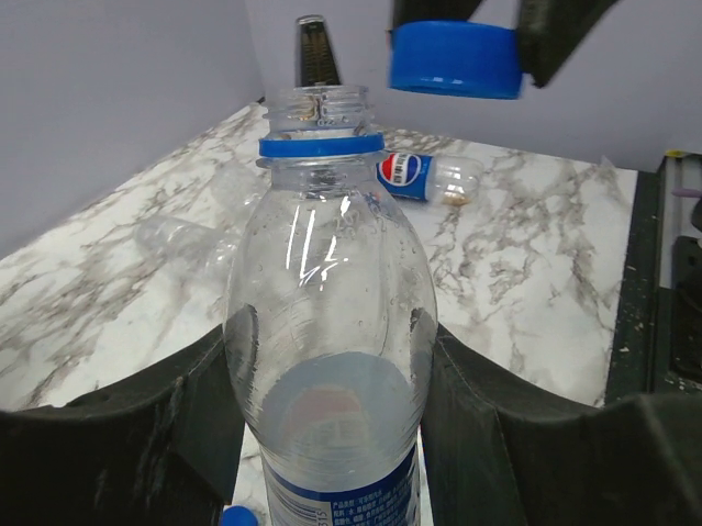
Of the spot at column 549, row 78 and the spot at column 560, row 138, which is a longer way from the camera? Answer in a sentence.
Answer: In this photo, of the spot at column 549, row 78 and the spot at column 560, row 138, the more distant one is the spot at column 560, row 138.
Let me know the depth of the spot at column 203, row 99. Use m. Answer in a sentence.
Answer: In camera coordinates, the spot at column 203, row 99 has a depth of 0.790 m.
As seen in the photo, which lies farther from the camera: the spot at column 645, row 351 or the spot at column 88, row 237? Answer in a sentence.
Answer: Between the spot at column 88, row 237 and the spot at column 645, row 351, the one that lies farther from the camera is the spot at column 88, row 237.
